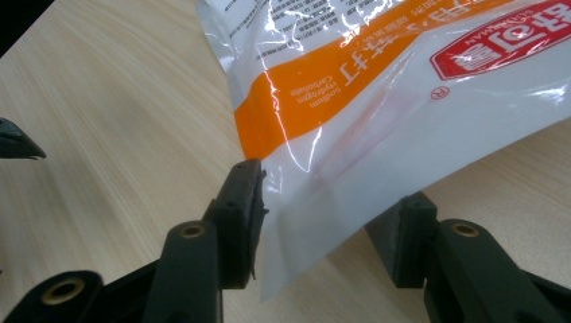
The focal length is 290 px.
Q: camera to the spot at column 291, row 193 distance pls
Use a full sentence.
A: The spot at column 291, row 193 lies at roughly 10.6 centimeters from the camera.
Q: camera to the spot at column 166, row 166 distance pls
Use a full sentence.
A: The spot at column 166, row 166 lies at roughly 16.9 centimeters from the camera.
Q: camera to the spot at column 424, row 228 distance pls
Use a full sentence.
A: The spot at column 424, row 228 lies at roughly 7.0 centimeters from the camera.
